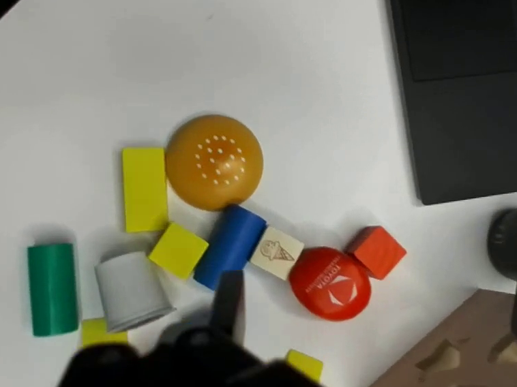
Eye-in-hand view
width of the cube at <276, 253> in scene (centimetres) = 3.0
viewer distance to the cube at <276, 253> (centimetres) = 36.3
